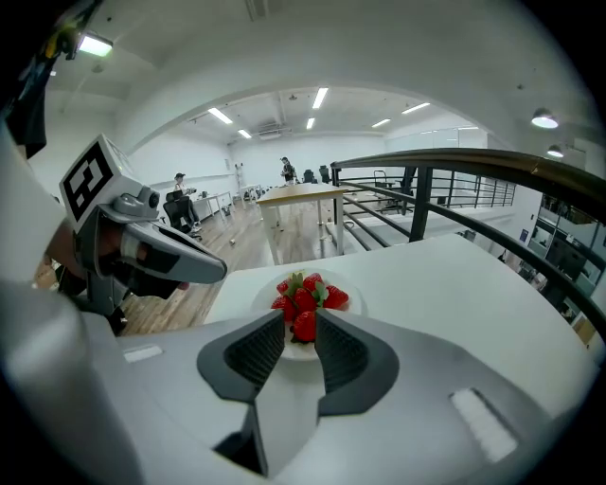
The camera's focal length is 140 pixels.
(1) Next, the distance between the point at column 214, row 178 and the point at column 206, row 158.
(A) 2.7 ft
(B) 0.6 ft
(C) 1.2 ft
Solution: (A)
(2) Next, the distance between the point at column 310, row 242 and the point at column 194, row 235.
(A) 13.6 ft
(B) 21.5 ft
(C) 8.6 ft
Solution: (C)
(3) Next, the distance between the point at column 296, row 297 and the point at column 249, row 179.
(A) 52.7 ft
(B) 34.7 ft
(C) 22.9 ft
Solution: (C)
(4) Which is more close to camera, the point at column 194, row 235 or the point at column 206, row 158?
(A) the point at column 194, row 235
(B) the point at column 206, row 158
Solution: (A)
(5) Is it the point at column 296, row 297 or the point at column 249, row 179 that's closer to the camera?
(A) the point at column 296, row 297
(B) the point at column 249, row 179
Solution: (A)
